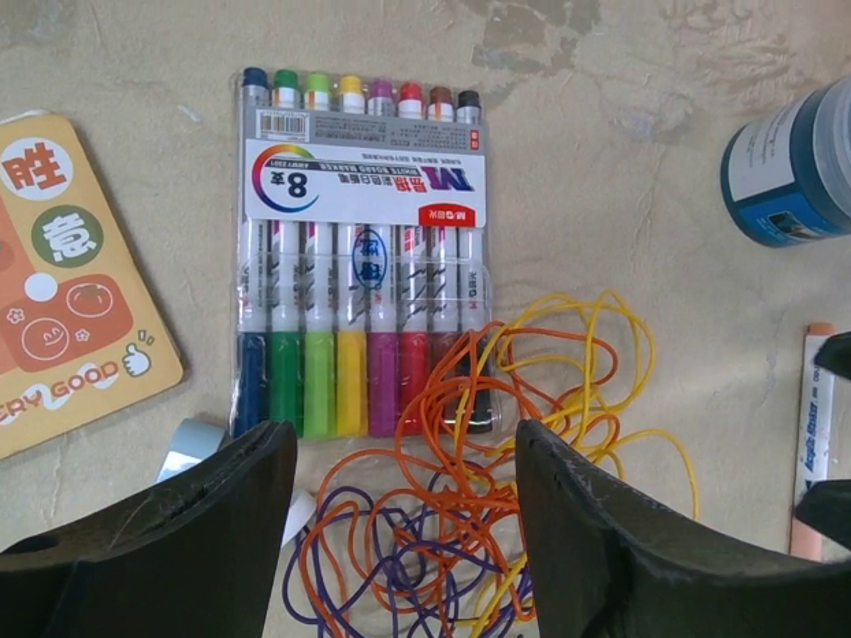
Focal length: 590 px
> If the gripper moves left in the camera's view, relative to the orange notebook is it heading away from it or toward it?
1. away from it 2. toward it
2. toward it
> A card covers exactly one half of the image, left or right. Which half must it be if the orange notebook is showing?
1. right 2. left
1. right
